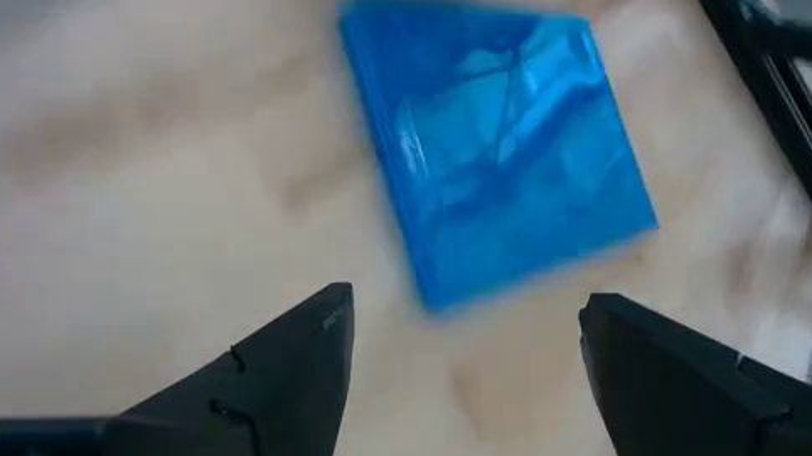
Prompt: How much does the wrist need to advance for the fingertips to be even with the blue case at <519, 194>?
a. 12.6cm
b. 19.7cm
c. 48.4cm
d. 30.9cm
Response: b

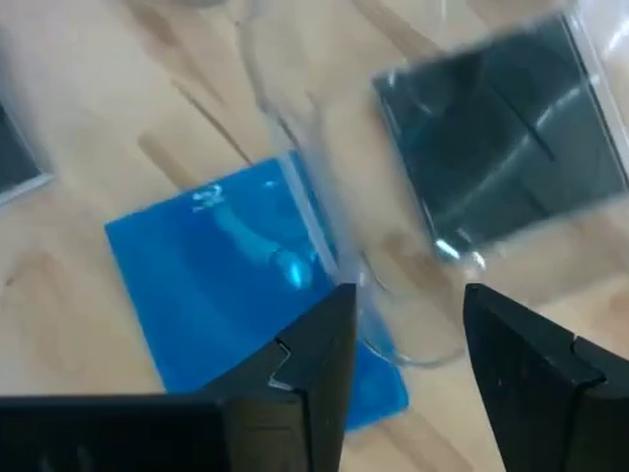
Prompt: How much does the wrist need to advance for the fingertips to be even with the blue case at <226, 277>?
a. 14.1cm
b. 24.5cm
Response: a

